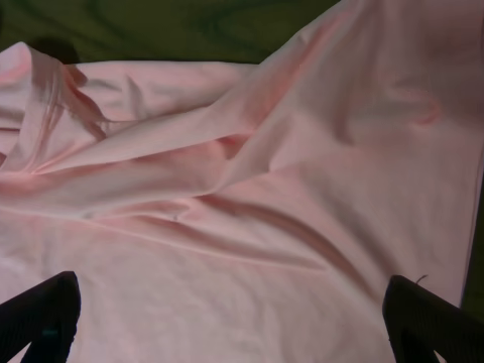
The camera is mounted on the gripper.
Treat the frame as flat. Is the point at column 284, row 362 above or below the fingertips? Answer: below
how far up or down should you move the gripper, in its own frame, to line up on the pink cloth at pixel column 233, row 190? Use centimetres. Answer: down 3.7 cm
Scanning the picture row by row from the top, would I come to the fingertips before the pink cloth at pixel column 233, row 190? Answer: no
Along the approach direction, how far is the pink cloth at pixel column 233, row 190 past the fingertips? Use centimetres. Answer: 14.8 cm
